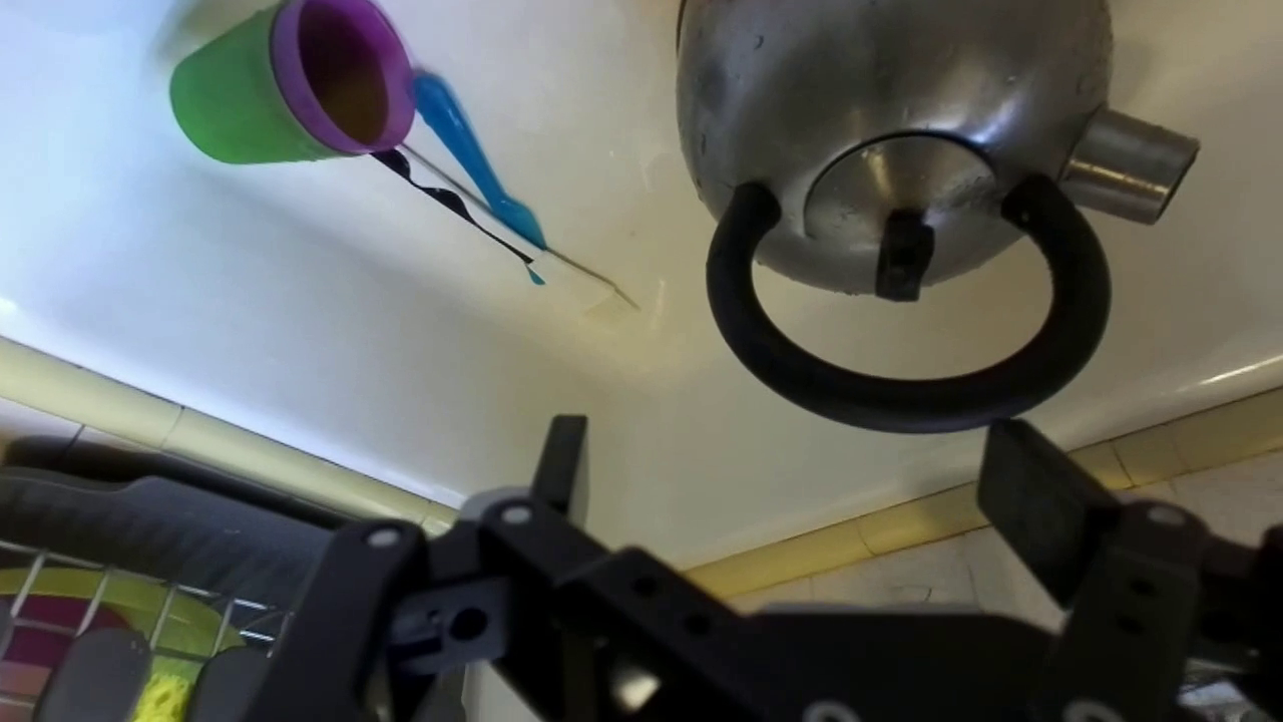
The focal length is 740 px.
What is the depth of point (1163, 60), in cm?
36.4
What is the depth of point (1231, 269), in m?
0.334
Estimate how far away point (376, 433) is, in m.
0.461
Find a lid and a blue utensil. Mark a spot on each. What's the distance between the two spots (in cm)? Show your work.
Lid: pixel (882, 181), depth ≈ 27.6 cm
Blue utensil: pixel (465, 141), depth ≈ 43.5 cm
Difference across the image ≈ 20.5 cm
Depth difference = 43.5 - 27.6 = 15.9 cm
Total distance = sqrt(difference across the image^2 + depth difference^2) = sqrt(20.5^2 + 15.9^2) = 25.9 cm
